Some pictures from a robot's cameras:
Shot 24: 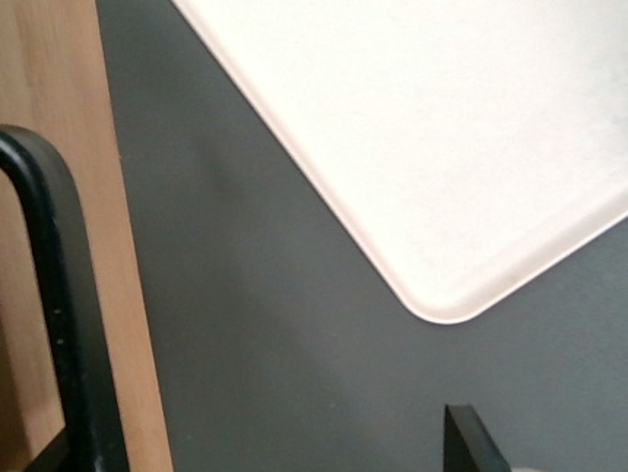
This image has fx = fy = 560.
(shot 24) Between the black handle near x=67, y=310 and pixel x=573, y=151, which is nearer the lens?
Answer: the black handle near x=67, y=310
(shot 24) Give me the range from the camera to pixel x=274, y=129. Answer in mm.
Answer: 376 mm
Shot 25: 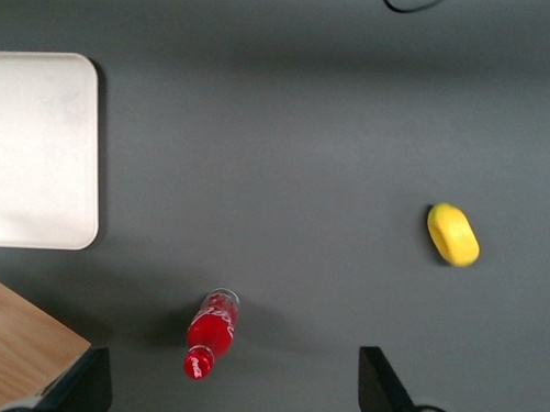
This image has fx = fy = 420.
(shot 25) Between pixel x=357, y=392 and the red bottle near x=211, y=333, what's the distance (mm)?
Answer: 275 mm
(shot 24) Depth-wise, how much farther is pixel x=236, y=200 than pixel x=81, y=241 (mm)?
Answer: 274 mm
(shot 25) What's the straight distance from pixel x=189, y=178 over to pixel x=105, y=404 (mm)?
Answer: 469 mm
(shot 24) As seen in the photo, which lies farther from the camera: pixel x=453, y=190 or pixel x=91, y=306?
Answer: pixel x=453, y=190
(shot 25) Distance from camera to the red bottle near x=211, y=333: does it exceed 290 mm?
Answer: yes
